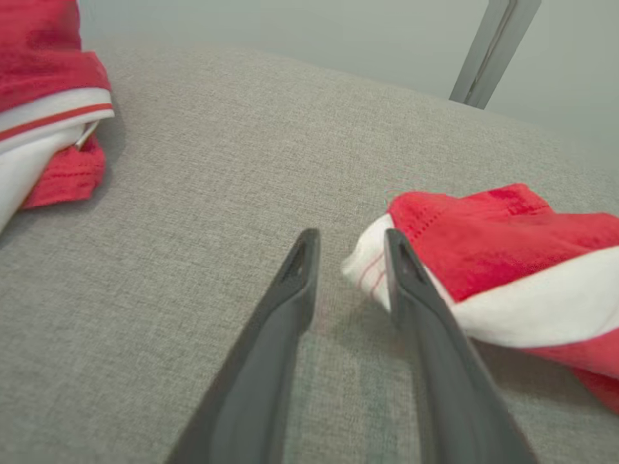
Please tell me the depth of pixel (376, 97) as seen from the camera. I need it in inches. Looks like 11.8 in.
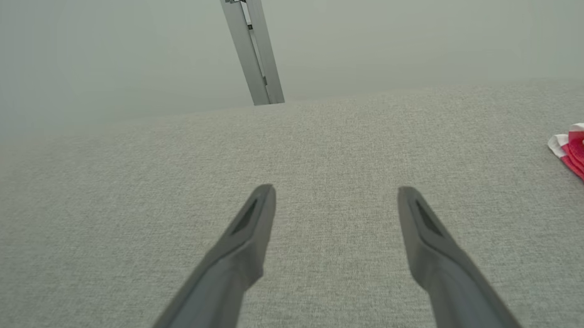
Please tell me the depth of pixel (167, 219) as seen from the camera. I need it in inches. Looks like 10.4 in.
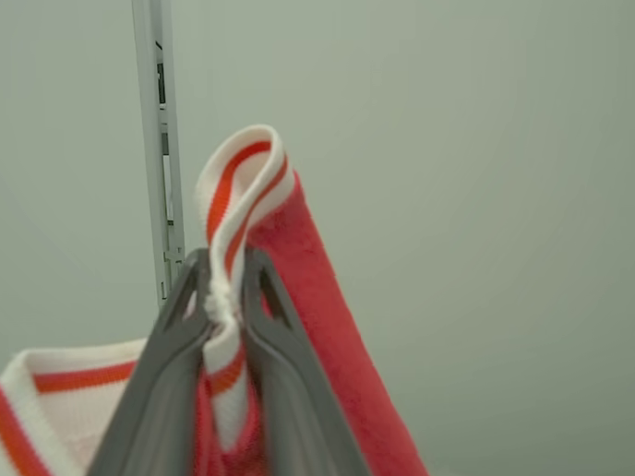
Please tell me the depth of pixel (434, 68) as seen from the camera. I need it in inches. Looks like 22.4 in.
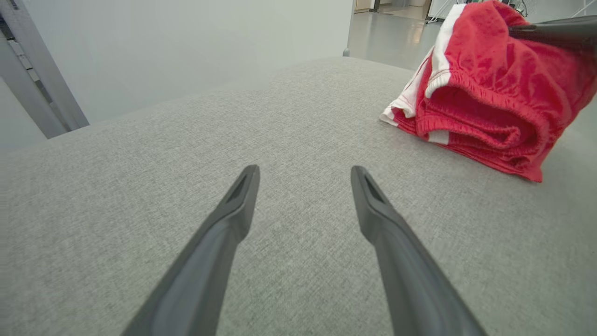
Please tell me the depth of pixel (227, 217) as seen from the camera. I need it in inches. Looks like 2.9 in.
